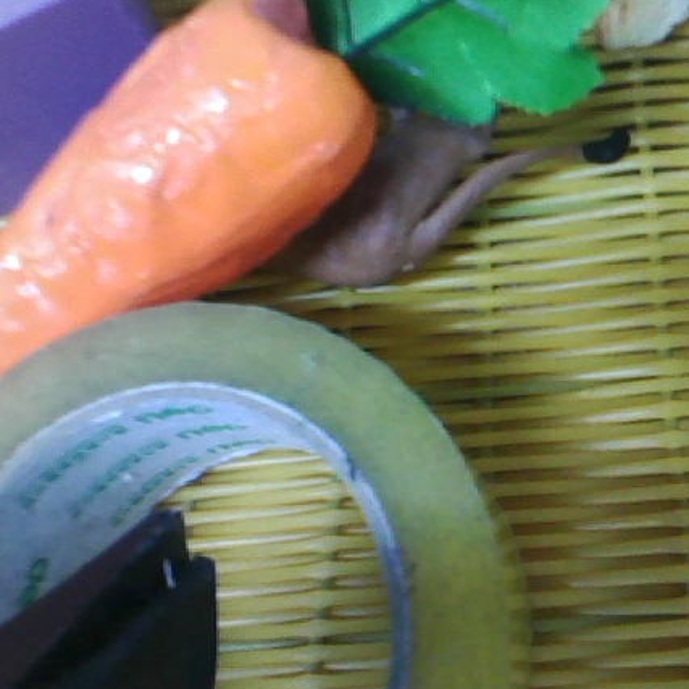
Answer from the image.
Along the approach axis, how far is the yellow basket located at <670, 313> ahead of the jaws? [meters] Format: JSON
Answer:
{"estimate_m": 0.070}
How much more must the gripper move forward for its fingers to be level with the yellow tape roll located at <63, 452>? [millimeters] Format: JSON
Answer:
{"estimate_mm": 26}
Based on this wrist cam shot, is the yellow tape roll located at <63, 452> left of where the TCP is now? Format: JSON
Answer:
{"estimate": true}
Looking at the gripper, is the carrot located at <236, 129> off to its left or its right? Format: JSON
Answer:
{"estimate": "left"}
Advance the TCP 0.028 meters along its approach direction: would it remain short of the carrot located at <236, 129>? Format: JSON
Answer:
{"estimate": true}
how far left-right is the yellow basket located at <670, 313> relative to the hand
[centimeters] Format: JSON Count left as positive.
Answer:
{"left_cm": -4.9}
